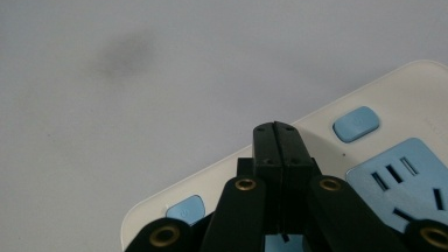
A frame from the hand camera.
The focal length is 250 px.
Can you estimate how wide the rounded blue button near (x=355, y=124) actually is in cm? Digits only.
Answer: 1.1
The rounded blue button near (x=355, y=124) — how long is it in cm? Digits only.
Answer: 1.9
